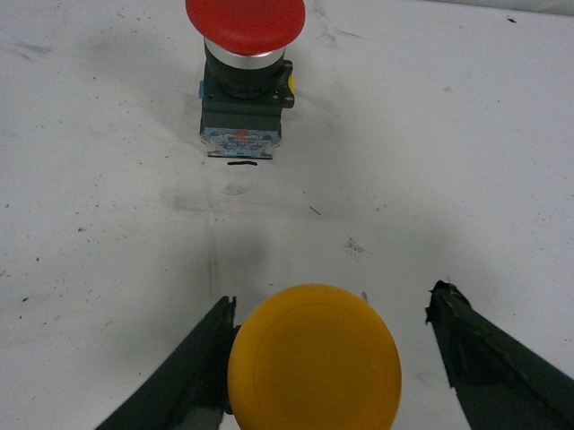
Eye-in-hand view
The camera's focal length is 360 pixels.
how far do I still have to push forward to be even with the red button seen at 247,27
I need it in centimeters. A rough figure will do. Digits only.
5
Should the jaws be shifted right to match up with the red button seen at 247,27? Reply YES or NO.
NO
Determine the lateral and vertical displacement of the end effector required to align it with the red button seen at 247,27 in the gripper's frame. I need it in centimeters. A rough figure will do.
left: 2; up: 7
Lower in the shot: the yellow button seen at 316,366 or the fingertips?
the yellow button seen at 316,366
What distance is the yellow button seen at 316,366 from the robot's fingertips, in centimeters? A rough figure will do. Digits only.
3
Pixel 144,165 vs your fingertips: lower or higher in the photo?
higher
